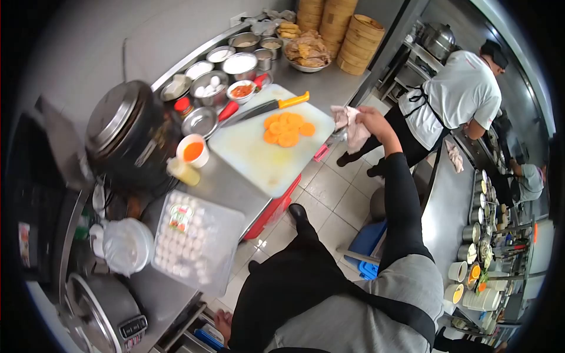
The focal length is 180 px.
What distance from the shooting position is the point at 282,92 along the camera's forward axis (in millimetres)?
698

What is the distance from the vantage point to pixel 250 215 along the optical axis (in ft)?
2.010

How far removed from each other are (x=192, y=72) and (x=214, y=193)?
1.819ft

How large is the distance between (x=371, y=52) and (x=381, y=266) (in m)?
0.874

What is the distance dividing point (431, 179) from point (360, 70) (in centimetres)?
67.8

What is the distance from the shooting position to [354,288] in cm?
20.6

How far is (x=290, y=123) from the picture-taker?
2.135 ft

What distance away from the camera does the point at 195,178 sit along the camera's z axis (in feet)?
1.926

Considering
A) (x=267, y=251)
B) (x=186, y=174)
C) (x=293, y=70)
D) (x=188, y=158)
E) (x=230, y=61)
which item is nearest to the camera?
(x=186, y=174)

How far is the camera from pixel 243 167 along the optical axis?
2.003 feet

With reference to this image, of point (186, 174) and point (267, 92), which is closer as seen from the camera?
point (186, 174)

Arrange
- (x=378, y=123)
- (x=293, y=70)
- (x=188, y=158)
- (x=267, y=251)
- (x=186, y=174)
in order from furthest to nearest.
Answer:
(x=267, y=251), (x=293, y=70), (x=188, y=158), (x=186, y=174), (x=378, y=123)

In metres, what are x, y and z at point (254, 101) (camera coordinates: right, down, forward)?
(-0.120, -0.314, 0.682)

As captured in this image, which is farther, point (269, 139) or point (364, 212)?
point (364, 212)

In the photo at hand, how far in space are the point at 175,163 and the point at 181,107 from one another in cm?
30.2

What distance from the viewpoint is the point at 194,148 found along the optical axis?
612 millimetres

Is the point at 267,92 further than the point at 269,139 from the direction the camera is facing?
Yes

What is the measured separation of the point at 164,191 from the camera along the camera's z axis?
58.0 cm

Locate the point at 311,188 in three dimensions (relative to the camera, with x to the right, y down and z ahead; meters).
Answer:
(0.231, 0.078, 1.508)

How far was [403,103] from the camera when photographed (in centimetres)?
74.1

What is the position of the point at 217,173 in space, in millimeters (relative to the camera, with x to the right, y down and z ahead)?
(-233, -19, 616)

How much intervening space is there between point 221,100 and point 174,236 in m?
0.558

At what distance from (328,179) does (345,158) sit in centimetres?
23.6
